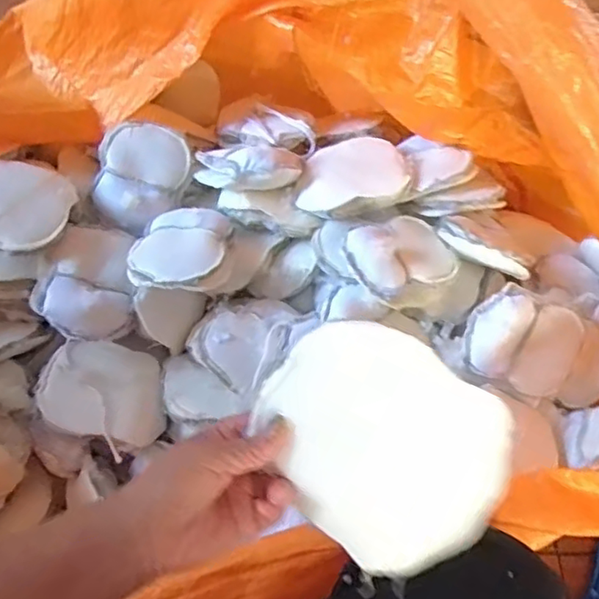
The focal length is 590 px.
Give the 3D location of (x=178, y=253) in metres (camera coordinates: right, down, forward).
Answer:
(-0.172, -0.065, 0.837)

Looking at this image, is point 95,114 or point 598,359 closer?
point 598,359

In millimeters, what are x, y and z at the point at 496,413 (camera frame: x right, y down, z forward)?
(132, 76, 393)

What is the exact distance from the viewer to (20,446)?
778 mm

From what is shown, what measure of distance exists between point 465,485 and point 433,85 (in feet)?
1.989

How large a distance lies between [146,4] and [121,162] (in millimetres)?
234

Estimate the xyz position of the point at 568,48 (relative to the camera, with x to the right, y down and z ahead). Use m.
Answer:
(0.277, -0.258, 0.605)

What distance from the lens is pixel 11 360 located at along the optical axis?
817 millimetres

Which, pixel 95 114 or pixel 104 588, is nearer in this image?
pixel 104 588

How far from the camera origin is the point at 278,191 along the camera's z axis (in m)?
0.936

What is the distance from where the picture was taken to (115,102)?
0.973 meters

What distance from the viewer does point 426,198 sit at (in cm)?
90.0

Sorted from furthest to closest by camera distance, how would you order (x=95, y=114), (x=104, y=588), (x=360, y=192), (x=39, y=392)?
1. (x=95, y=114)
2. (x=360, y=192)
3. (x=39, y=392)
4. (x=104, y=588)

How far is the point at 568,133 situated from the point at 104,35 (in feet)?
2.374

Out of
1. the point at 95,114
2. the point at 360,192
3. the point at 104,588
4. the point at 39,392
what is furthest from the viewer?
the point at 95,114

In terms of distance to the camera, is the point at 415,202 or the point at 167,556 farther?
the point at 415,202

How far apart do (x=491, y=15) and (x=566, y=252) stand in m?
0.479

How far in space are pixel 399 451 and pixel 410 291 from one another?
460mm

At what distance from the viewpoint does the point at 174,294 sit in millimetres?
867

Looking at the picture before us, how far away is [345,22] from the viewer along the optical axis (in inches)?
31.59

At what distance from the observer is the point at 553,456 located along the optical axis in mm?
809

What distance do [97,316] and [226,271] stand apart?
0.186 metres

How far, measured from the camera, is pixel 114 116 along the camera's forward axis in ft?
3.142
